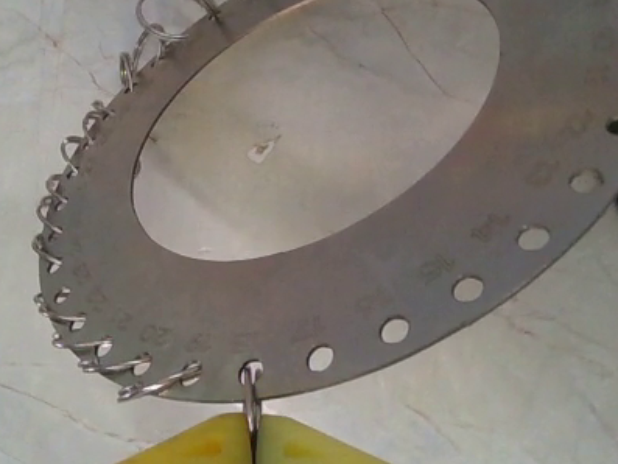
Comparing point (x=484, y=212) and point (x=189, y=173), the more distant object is point (x=189, y=173).
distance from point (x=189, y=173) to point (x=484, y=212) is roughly 0.11m
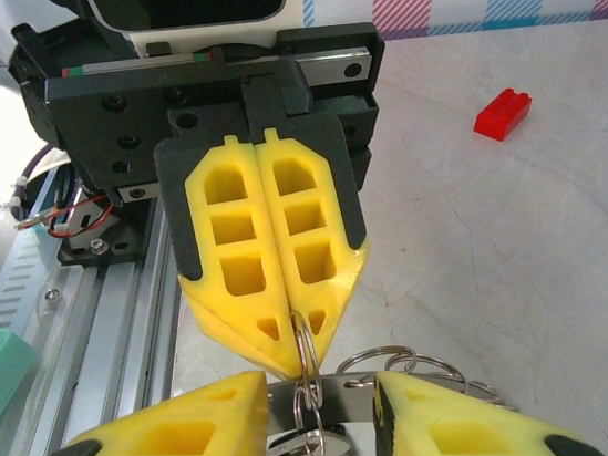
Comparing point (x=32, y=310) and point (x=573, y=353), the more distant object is point (x=32, y=310).
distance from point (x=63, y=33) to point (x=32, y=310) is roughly 0.20m
